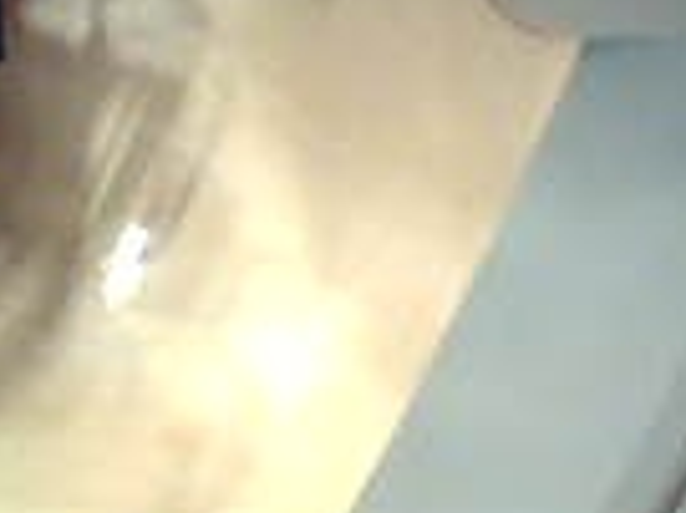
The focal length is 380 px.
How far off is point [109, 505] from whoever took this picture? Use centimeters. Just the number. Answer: 14.5
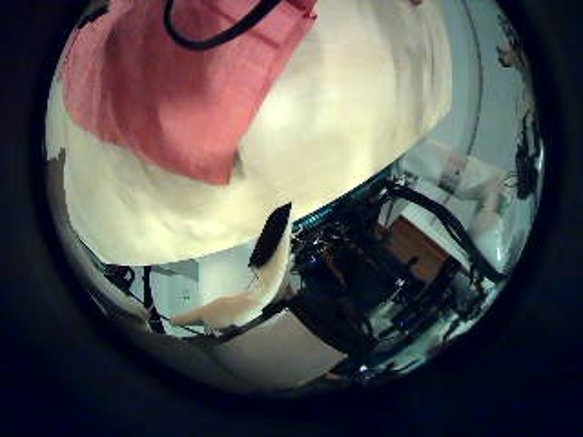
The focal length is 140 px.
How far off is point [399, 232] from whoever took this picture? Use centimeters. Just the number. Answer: 101.4
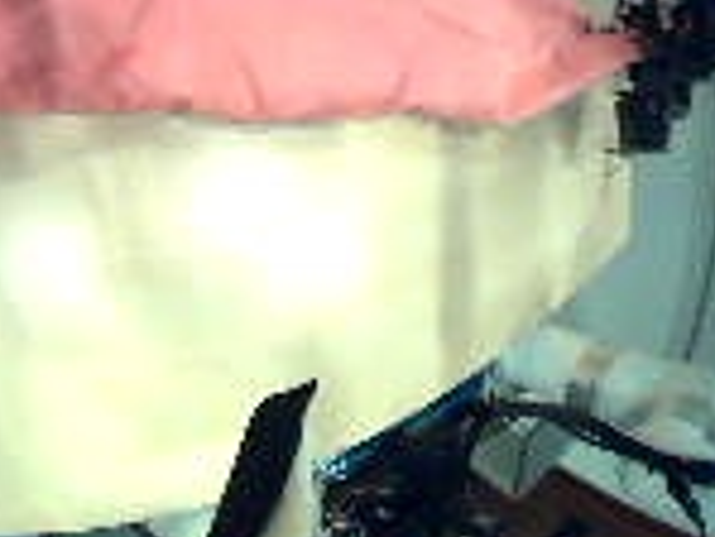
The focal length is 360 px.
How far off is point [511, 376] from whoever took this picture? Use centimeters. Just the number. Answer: 52.6
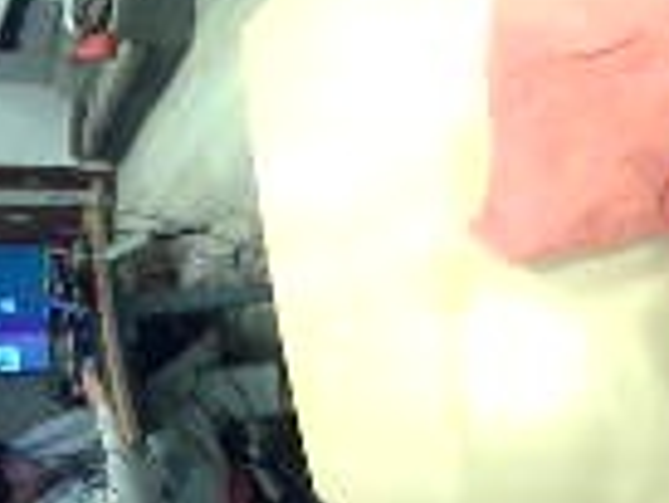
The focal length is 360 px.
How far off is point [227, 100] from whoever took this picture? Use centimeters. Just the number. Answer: 205.0
